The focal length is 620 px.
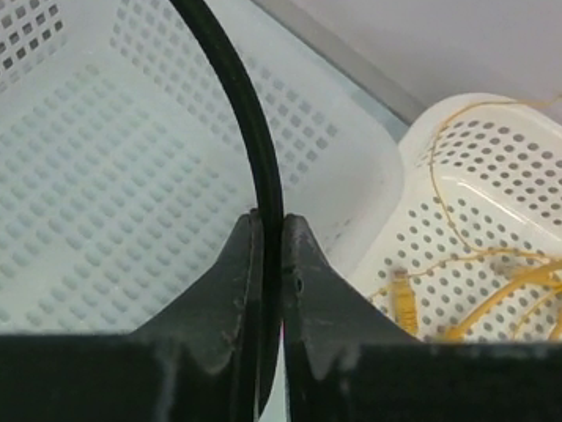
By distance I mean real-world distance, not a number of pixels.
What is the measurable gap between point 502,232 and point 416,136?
136 millimetres

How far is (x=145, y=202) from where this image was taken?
1.305 feet

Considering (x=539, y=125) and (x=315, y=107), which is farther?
(x=539, y=125)

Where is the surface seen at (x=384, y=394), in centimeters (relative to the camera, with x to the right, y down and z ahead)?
(0.6, 1.0, 3.5)

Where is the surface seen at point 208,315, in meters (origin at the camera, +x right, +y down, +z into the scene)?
(-0.010, 0.015, 0.088)

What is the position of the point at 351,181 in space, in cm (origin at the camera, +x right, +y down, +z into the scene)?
(4.1, -1.7, 35.5)

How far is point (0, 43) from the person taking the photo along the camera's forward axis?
364mm

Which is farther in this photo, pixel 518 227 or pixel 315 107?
pixel 518 227

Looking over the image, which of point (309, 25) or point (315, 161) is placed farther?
point (309, 25)

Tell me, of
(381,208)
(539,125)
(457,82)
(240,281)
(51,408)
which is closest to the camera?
(51,408)

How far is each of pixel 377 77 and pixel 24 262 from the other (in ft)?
0.970

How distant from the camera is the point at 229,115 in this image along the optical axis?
0.402m

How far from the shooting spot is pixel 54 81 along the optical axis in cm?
40.5

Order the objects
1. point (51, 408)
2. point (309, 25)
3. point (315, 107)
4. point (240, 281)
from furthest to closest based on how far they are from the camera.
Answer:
point (309, 25) → point (315, 107) → point (240, 281) → point (51, 408)

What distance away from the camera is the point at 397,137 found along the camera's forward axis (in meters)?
0.468

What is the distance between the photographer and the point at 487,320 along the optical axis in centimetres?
43.5

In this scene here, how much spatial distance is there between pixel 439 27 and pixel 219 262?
36.8 cm

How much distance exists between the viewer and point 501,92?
1.446ft

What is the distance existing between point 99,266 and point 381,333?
12.66 inches

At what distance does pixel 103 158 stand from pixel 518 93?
292 mm

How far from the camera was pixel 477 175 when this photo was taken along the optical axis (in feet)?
1.497

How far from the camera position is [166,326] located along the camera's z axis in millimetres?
84

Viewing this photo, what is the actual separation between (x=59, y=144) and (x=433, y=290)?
0.271m
